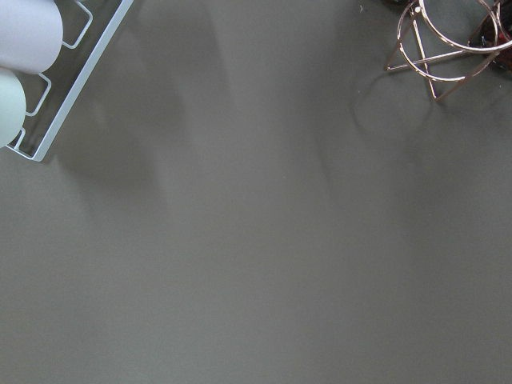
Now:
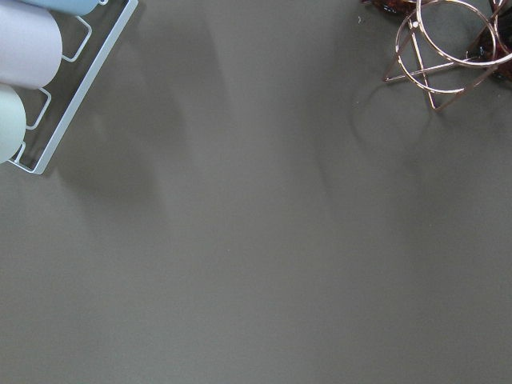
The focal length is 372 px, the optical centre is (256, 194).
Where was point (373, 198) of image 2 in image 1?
[373, 187]
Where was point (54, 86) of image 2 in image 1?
[54, 73]
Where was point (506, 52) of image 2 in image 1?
[507, 40]
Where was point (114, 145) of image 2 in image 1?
[113, 132]
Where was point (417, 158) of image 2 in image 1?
[417, 148]
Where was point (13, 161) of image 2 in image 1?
[12, 147]
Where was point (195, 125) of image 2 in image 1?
[195, 113]
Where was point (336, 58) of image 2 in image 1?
[337, 47]
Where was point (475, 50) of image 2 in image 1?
[477, 41]
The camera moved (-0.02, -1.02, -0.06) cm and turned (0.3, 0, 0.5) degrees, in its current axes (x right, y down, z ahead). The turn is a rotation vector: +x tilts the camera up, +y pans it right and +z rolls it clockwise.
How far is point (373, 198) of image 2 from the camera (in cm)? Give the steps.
Same point in image 1: (373, 187)
Lens distortion: small
Without the rotation = (373, 187) rotated by (-0.3, 0, -0.5) degrees = (373, 188)
Parallax in y = 188 - 198 = -10 px
Pixels from centre = 188 - 194 = -6 px
Depth = (focal length × move down - pixels from centre × move ahead) / parallax = (372 × (-1.02) - (-6) × (-0.06)) / (-10) = (-379.44 - 0.36) / (-10) = -379.8 / (-10) = 38.0 cm
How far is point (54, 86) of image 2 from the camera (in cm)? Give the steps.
Same point in image 1: (54, 73)
Lens distortion: small
Without the rotation = (54, 73) rotated by (-0.3, 0, -0.5) degrees = (53, 77)
Parallax in y = 77 - 86 = -9 px, too small to triangulate
Estimated depth ≈ 42.3 cm
